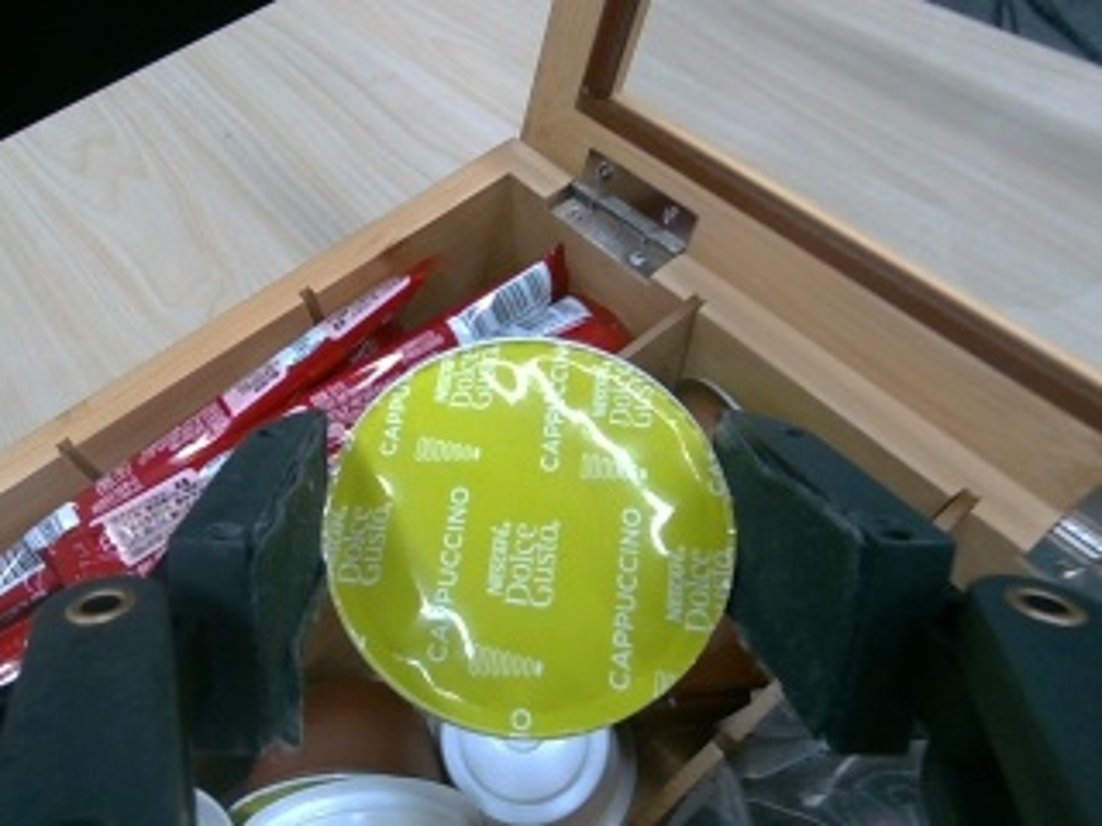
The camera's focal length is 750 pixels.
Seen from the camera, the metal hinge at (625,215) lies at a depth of 199 mm.
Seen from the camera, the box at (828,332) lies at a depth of 167 mm.
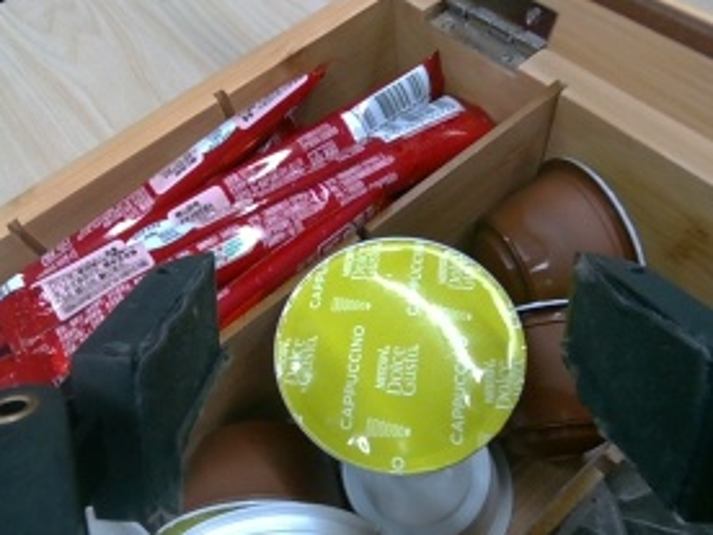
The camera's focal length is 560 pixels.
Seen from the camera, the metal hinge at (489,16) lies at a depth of 173 mm.
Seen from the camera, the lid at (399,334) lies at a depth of 119 mm.
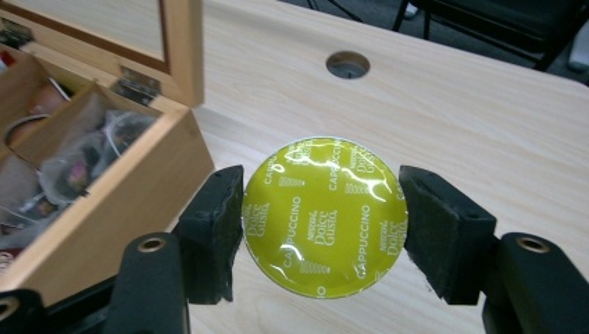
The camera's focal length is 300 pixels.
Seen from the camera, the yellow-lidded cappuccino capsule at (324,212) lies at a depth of 82 mm.
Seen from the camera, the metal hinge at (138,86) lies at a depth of 216 mm.
